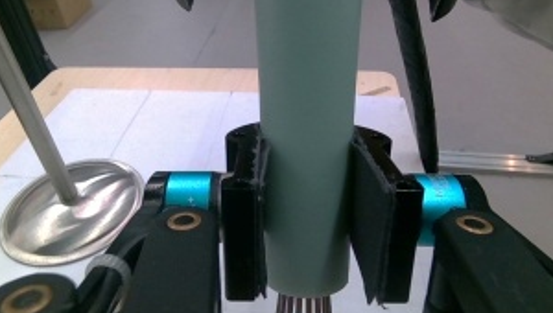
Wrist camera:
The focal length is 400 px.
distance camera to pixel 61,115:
55.4 centimetres
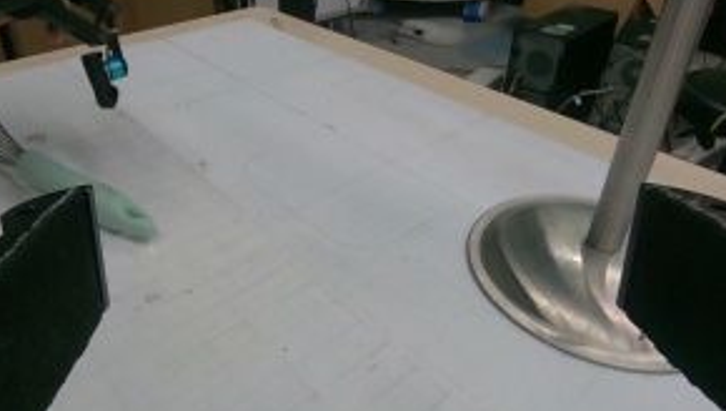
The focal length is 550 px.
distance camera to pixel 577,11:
186.5 centimetres
